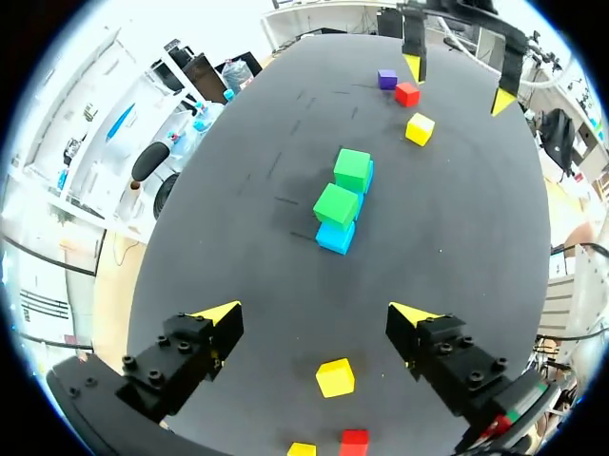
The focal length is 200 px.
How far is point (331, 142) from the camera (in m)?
0.264
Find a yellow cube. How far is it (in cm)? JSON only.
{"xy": [420, 127], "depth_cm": 20.9}
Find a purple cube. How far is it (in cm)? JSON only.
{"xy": [387, 78], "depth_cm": 25.4}
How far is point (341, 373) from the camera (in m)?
0.152
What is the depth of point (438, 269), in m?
0.187
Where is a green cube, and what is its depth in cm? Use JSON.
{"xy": [335, 208], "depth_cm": 17.0}
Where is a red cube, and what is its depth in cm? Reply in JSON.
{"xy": [406, 94], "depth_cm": 23.4}
